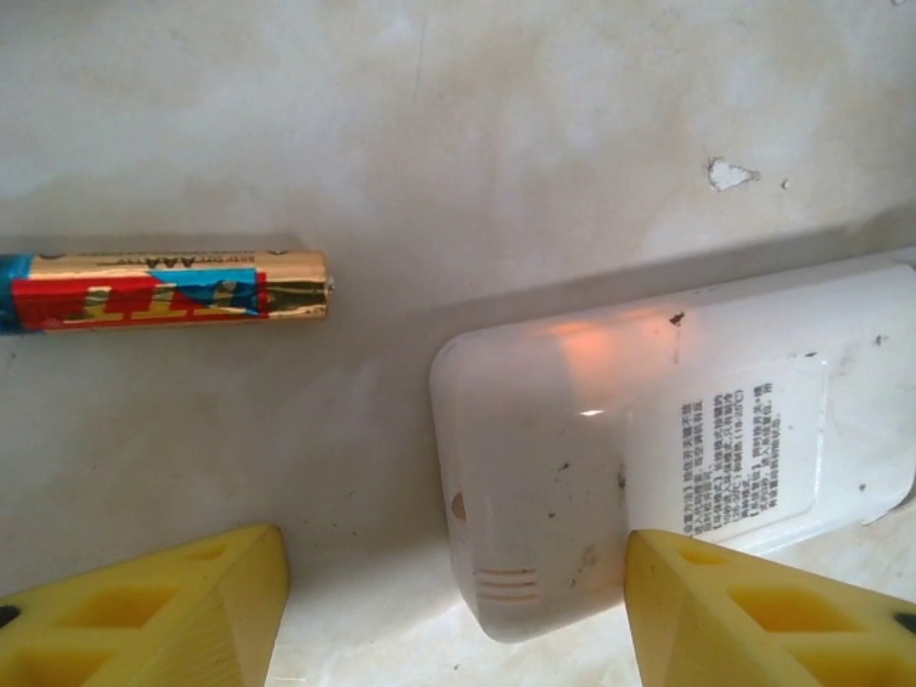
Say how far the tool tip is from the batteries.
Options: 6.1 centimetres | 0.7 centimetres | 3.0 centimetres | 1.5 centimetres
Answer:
6.1 centimetres
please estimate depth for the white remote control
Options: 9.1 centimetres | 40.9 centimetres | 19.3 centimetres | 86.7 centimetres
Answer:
9.1 centimetres
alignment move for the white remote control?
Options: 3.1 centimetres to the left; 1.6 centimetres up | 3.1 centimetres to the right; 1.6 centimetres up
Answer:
3.1 centimetres to the right; 1.6 centimetres up
